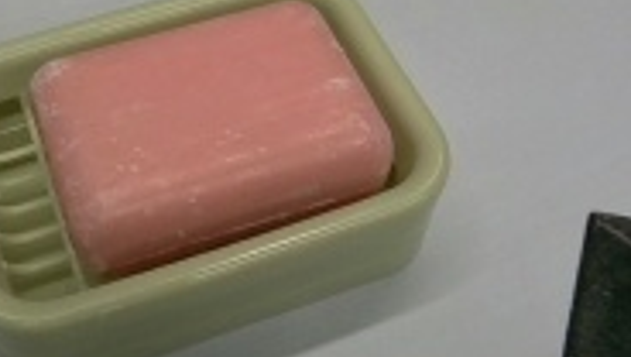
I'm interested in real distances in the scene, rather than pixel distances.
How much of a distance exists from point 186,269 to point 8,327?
0.041 metres

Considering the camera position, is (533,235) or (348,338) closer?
(348,338)

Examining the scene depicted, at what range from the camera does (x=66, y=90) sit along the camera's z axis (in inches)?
6.58

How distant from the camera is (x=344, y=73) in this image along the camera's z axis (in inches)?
7.15

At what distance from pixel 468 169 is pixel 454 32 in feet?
0.177

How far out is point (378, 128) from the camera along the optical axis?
0.581 feet

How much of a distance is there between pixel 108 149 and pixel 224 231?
3.2cm

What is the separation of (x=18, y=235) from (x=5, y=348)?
0.030 meters

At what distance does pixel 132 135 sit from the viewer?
0.538 ft

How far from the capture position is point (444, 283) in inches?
8.14

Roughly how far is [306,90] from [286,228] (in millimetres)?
33

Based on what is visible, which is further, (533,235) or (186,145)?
(533,235)

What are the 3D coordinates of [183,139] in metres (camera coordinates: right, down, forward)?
(-0.030, -0.009, 0.166)

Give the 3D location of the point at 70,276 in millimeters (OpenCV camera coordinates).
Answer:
(-60, 24, 174)

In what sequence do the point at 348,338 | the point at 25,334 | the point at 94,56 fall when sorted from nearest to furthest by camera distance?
the point at 25,334, the point at 94,56, the point at 348,338

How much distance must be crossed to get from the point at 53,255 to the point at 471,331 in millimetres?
109

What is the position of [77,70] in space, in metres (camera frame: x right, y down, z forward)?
(-0.056, -0.026, 0.170)

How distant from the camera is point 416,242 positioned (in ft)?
0.651

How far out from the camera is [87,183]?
0.517 feet

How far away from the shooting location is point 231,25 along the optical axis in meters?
0.185

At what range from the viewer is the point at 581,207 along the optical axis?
0.743 ft

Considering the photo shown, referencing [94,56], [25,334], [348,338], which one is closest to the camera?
[25,334]

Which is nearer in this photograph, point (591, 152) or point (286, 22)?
point (286, 22)
